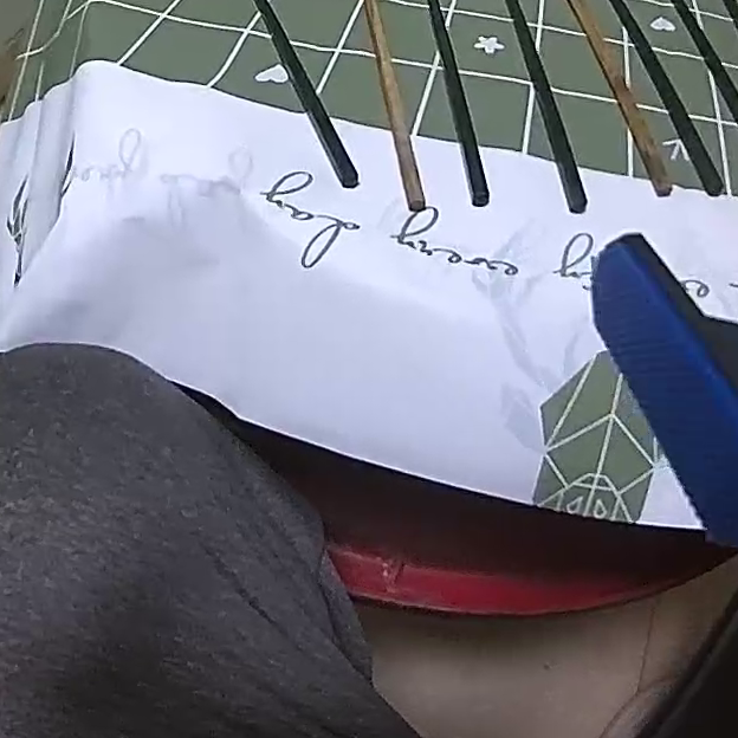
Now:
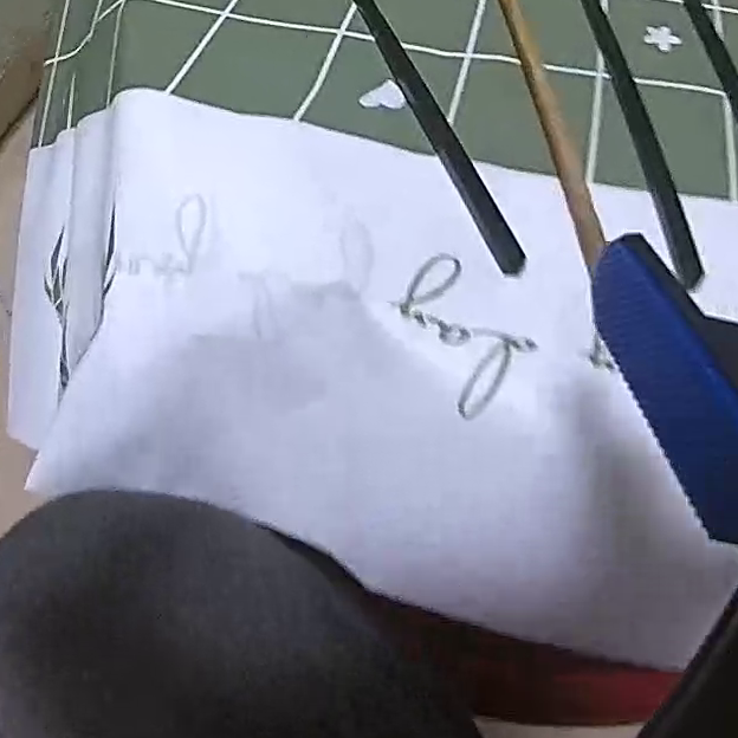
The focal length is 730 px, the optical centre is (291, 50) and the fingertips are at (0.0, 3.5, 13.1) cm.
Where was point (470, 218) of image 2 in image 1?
[323, 151]
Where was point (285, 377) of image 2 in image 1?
[187, 247]
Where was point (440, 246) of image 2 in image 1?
[300, 166]
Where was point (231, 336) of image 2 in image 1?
[151, 218]
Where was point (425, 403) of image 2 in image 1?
[280, 261]
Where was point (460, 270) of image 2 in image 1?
[311, 180]
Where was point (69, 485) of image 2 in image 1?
[19, 342]
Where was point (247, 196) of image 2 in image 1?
[171, 131]
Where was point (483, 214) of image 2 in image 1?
[332, 149]
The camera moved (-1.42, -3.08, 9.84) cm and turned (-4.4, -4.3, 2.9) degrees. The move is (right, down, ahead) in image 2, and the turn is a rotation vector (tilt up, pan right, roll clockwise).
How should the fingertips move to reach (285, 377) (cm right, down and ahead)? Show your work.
Match in image 1: (187, 247)
Lens distortion: too large to triangulate
Depth ~ 18.2 cm
Right of the camera ~ -0.1 cm
Down from the camera ~ 8.8 cm
Offset = (right, down, depth) - fingertips = (-0.1, 8.8, 18.2) - (0.0, 3.5, 13.1) = (-0.1, 5.3, 5.1) cm
Between the fingers? no
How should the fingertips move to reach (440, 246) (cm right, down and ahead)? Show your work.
Match in image 1: (300, 166)
Lens distortion: small
With the camera's turn undone = (300, 166) rotated by (4.4, 4.3, -2.9) degrees = (359, 107)
Disparity in y = 107 - 246 = -139 px
Pixels from centre = 107 - 50 = 57 px
Depth = (focal length * move down - pixels from centre * move ahead) / disparity = (730 * (-3.08) - 57 * 9.84) / (-139) = (-2248.4 - 560.88) / (-139) = -2809.28 / (-139) = 20.2 cm
Right of the camera ~ 4.3 cm
Down from the camera ~ 5.7 cm
Offset = (right, down, depth) - fingertips = (4.3, 5.7, 20.2) - (0.0, 3.5, 13.1) = (4.3, 2.2, 7.1) cm
Between the fingers? no
